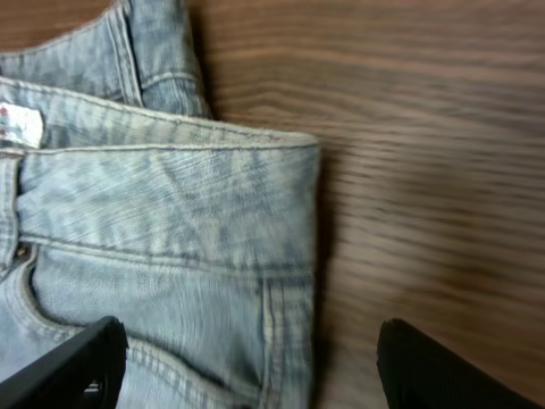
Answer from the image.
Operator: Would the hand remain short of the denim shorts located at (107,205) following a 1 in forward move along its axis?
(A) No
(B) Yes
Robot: (B)
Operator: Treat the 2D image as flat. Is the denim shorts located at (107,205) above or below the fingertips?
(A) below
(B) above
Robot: (B)
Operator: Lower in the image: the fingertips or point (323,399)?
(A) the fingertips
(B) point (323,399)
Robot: (B)
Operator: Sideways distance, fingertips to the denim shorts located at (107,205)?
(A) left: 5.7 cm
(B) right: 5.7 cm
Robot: (A)
